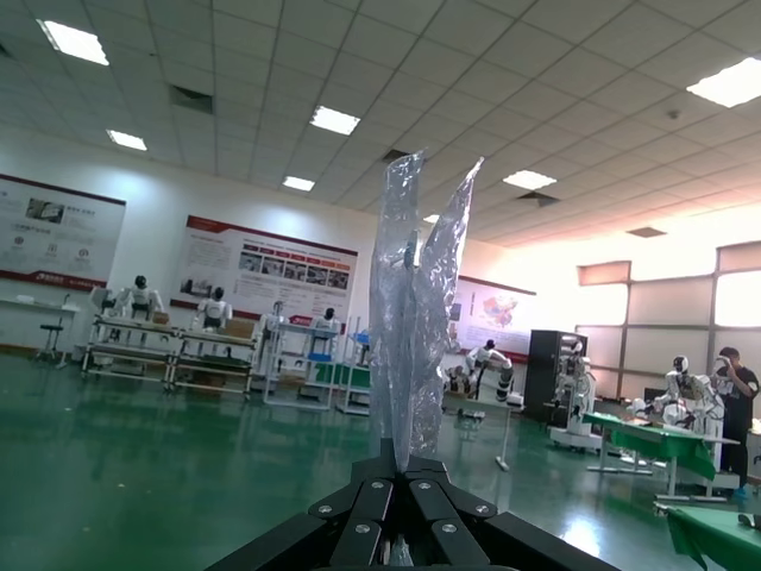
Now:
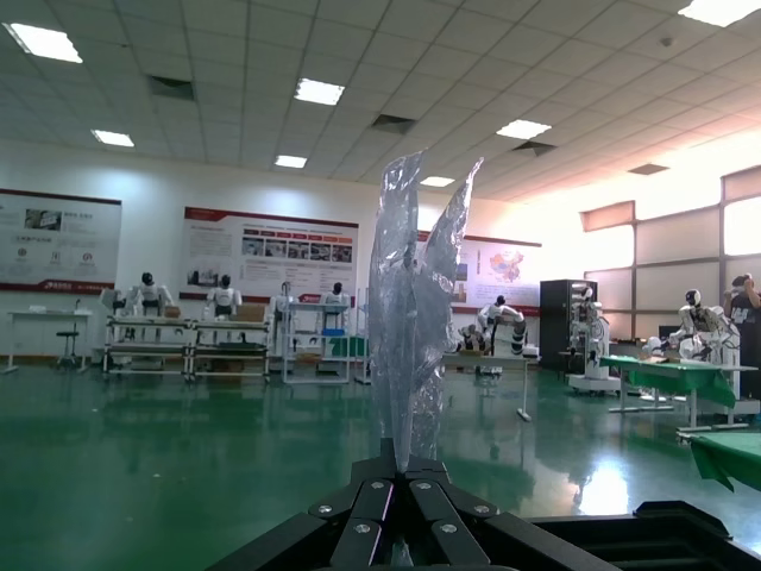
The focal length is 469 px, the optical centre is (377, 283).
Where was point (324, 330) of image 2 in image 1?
[310, 353]
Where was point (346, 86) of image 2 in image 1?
[362, 118]
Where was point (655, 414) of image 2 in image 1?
[634, 478]
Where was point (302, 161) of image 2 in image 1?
[310, 184]
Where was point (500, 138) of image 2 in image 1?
[505, 186]
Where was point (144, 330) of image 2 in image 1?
[130, 332]
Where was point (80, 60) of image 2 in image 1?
[106, 62]
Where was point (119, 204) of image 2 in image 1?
[123, 204]
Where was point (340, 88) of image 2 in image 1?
[356, 120]
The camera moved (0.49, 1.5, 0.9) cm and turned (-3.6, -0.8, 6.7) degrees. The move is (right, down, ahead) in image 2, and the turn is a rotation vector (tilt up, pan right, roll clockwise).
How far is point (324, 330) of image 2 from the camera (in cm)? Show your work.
Match in image 1: (310, 353)
Lens distortion: small
Corrected for the turn = (310, 353) rotated by (3.6, 0.8, -6.7) degrees = (324, 330)
Shift in x = 324 - 324 = 0 px, too small to triangulate
Depth ~ 698.4 cm
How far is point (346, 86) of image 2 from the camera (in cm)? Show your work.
Match in image 1: (362, 118)
Lens distortion: small
Corrected for the turn = (362, 118) rotated by (3.6, 0.8, -6.7) degrees = (347, 87)
Shift in x = 347 - 346 = 1 px, too small to triangulate
Depth ~ 544.8 cm
